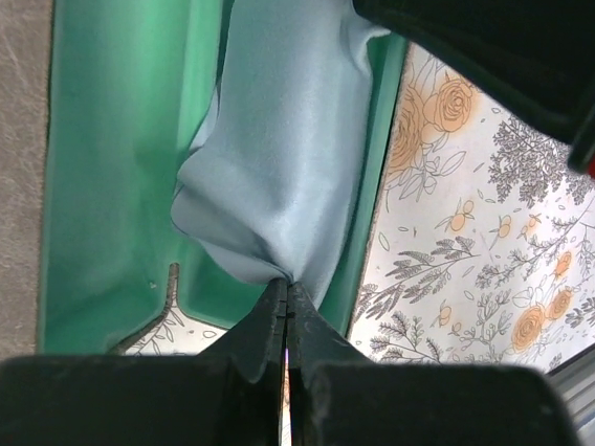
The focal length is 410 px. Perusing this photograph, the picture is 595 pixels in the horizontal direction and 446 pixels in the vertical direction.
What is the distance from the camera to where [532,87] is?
7.1cm

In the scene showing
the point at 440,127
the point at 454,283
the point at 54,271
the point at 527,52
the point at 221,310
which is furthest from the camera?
the point at 454,283

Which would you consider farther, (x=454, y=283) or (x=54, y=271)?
(x=454, y=283)

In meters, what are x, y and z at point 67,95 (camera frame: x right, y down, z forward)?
(-0.063, -0.035, 0.111)

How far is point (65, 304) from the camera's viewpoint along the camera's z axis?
0.123 metres

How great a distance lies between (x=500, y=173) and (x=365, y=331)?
12.6 centimetres

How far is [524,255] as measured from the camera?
0.286 metres

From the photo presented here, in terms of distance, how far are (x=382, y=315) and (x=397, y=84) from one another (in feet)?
0.452

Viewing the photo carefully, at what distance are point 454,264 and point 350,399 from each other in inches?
9.30

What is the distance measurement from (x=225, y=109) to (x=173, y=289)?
2.84 inches

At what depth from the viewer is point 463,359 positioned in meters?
0.285

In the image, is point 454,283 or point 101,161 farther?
point 454,283

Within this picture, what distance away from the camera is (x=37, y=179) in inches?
3.24

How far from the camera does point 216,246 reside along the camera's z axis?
13.6 cm

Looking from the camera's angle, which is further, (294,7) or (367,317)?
(367,317)

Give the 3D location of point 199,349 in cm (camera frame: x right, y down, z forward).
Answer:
(-4.3, 5.5, 17.7)

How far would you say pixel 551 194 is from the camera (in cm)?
28.2

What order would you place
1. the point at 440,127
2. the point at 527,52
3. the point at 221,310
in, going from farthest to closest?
the point at 440,127, the point at 221,310, the point at 527,52

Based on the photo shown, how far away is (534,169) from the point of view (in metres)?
0.264

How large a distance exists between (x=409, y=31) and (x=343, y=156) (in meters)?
0.045

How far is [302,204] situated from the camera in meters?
0.134

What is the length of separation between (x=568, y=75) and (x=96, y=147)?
12.0cm

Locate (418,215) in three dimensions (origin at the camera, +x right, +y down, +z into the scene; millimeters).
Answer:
(65, -4, 223)
